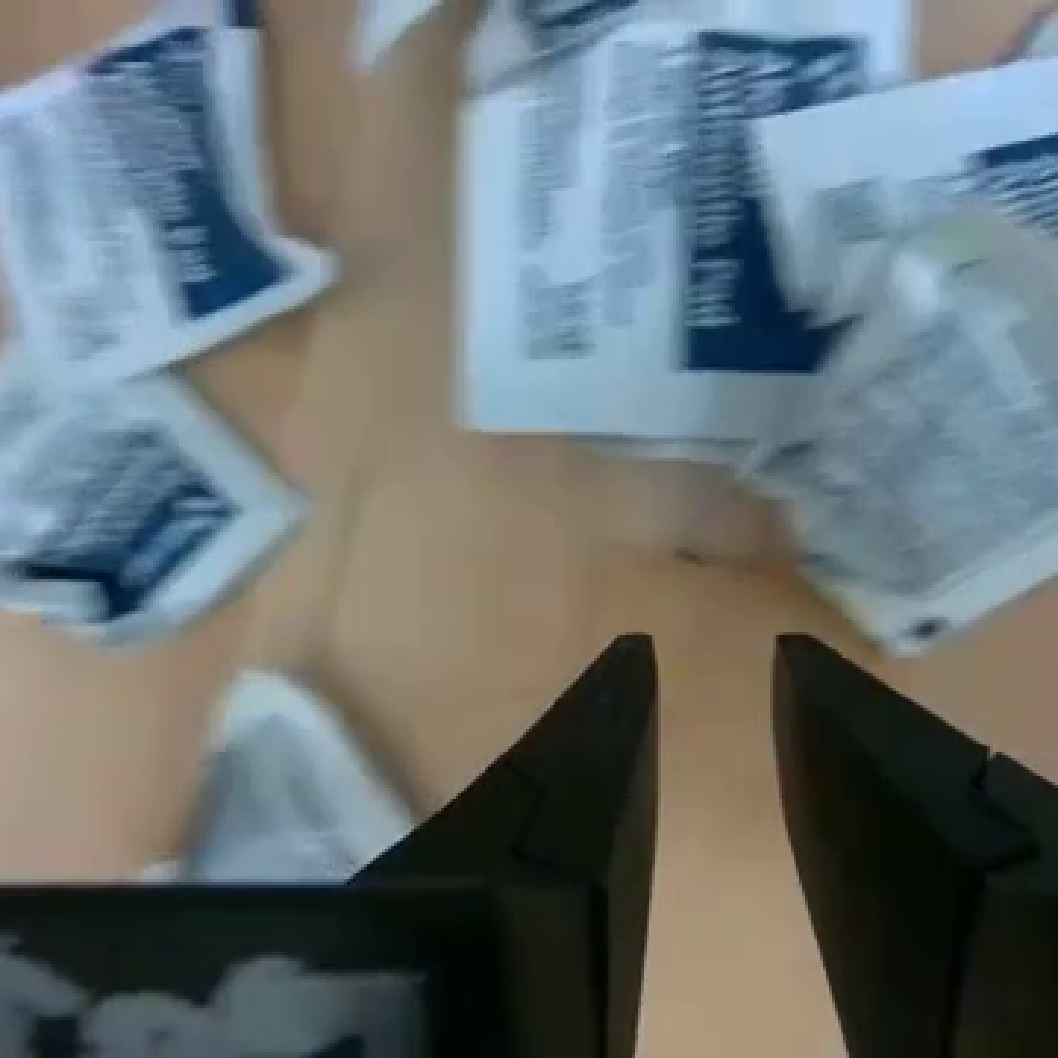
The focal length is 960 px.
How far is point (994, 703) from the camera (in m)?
0.119
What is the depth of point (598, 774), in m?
0.072
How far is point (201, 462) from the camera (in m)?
0.131
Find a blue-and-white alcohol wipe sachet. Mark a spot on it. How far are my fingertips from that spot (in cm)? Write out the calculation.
Where the fingertips would meet: pixel (738, 692), depth ~ 10.9 cm
Blue-and-white alcohol wipe sachet: pixel (142, 254), depth ~ 12.9 cm
Ahead = object depth - fingertip depth = 12.9 - 10.9 = 2.0 cm
Right of the fingertips ~ -7.9 cm
Down from the fingertips ~ -5.6 cm
Total distance = sqrt(ahead**2 + right**2 + down**2) = sqrt(2.0**2 + (-7.9)**2 + (-5.6)**2) = 9.9 cm
